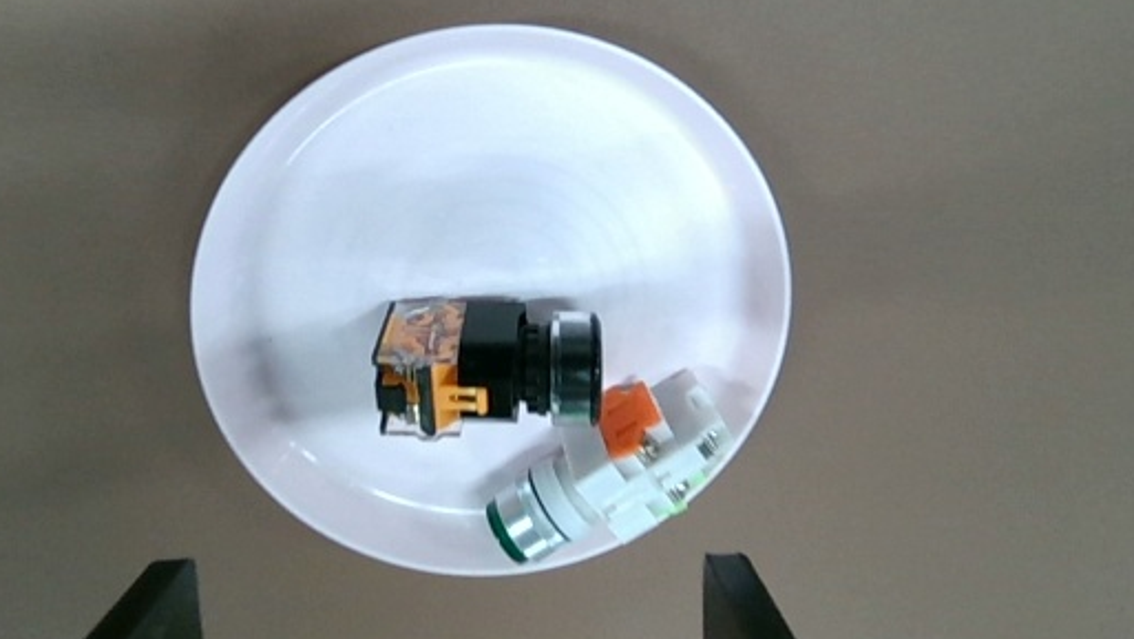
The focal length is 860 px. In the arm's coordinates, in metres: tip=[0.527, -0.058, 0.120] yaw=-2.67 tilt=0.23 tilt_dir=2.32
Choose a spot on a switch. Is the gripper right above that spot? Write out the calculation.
Switch: pixel (469, 368)
Spot straight below the gripper: (445, 367)
Error right in the image ≈ 0.007 m
Error up in the image ≈ -0.001 m
Image right, in the arm's axes = (cos(yaw), sin(yaw)) = (cos(-2.67), sin(-2.67)) = (-0.891, -0.454)
Image up, in the arm's axes = (-sin(yaw), cos(yaw)) = (0.454, -0.891)
Move = error right × image right + error up × image up = 0.007 × (-0.891, -0.454) + (-0.001) × (0.454, -0.891) = (-0.007, -0.002) m
Goal = tip + move = (0.527, -0.058) + (-0.007, -0.002) = (0.520, -0.060) m
Length of the move = √((-0.007)² + (-0.002)²) = 0.007 m
Lined up (within 0.02 m)? 0.007 < 0.02, so yes
